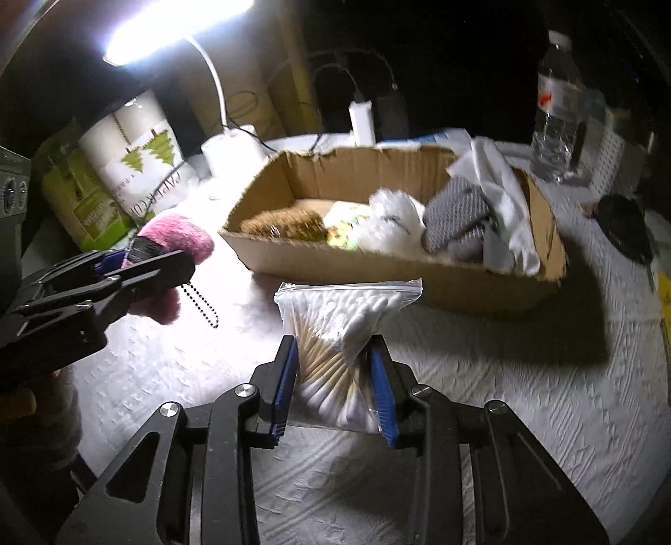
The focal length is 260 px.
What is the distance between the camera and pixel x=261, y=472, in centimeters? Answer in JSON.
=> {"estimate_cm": 13.8}
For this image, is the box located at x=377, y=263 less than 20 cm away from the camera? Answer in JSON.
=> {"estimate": true}
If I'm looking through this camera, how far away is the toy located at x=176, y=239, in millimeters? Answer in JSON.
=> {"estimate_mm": 128}
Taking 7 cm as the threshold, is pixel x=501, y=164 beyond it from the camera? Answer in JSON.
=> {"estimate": true}
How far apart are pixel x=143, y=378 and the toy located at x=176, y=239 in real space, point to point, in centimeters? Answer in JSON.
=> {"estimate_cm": 17.6}
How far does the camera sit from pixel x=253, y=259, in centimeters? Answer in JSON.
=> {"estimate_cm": 21.9}
